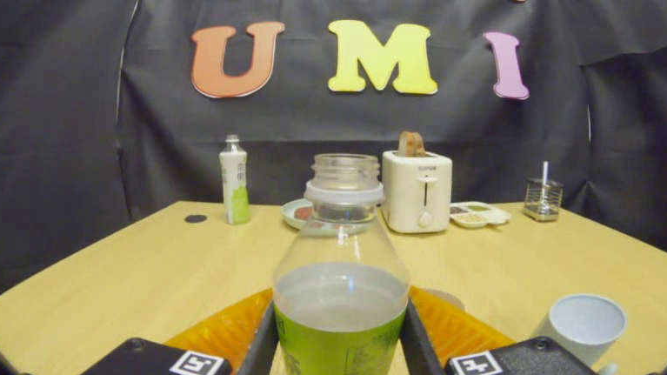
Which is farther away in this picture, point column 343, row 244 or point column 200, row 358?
point column 343, row 244
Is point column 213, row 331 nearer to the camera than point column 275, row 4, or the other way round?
point column 213, row 331
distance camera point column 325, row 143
77.3cm
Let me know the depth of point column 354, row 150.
78.2cm
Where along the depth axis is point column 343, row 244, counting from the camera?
10.6cm
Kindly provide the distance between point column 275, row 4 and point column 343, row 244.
95.3cm
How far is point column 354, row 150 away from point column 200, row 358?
74.5cm
